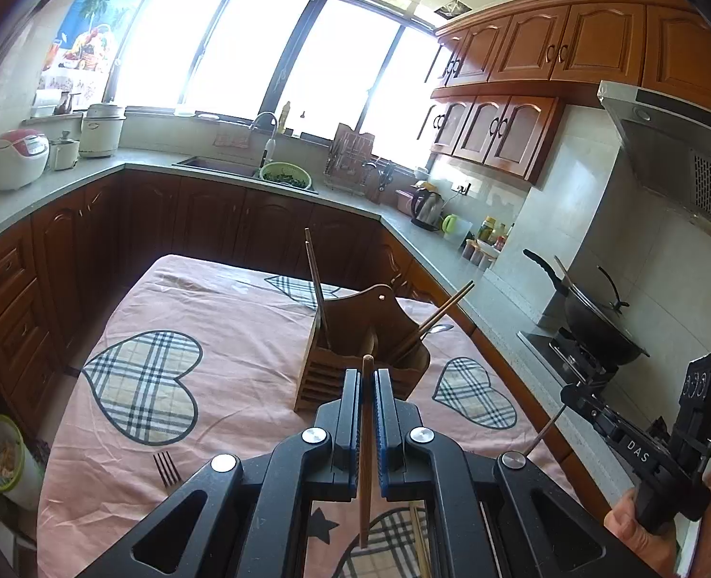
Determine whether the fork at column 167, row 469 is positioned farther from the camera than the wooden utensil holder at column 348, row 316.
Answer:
no
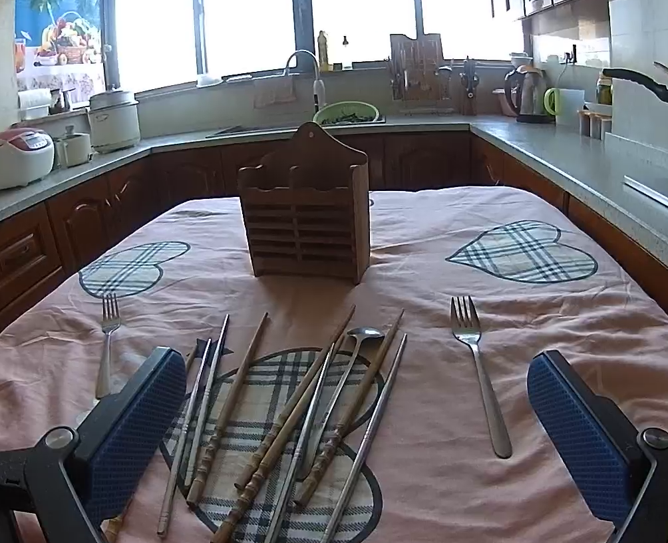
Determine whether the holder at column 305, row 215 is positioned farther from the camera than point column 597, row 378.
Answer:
yes
